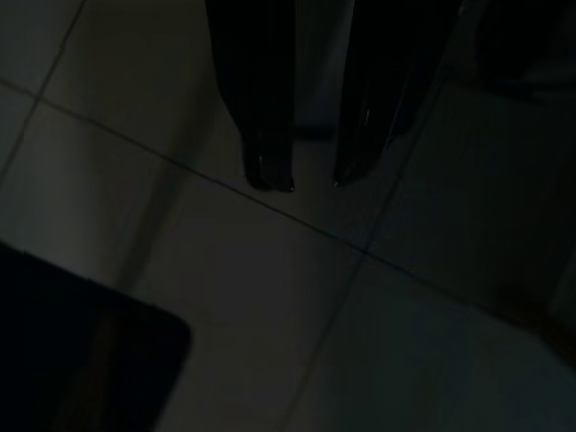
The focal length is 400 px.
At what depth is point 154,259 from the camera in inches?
25.24

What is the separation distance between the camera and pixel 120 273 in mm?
638

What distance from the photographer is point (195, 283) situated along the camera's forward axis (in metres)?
0.646

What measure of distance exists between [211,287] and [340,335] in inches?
9.17

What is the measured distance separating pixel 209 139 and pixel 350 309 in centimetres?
36.7

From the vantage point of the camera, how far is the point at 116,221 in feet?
2.095

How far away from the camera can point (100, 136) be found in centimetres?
64.0

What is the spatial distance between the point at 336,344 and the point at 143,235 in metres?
0.371

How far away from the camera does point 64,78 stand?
64.0 centimetres

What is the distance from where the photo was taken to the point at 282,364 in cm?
65.9

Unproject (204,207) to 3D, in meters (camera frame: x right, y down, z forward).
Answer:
(-0.137, -0.014, 0.647)

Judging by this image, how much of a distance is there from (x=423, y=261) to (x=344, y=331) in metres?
0.179

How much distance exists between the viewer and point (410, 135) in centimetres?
66.3

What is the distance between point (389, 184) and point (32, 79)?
611 mm

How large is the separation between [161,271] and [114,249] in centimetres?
8.4

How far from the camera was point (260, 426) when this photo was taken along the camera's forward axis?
659 millimetres

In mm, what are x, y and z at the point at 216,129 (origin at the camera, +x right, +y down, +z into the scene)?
(-117, -141, 650)

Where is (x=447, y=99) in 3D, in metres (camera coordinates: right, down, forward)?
(0.264, -0.193, 0.663)
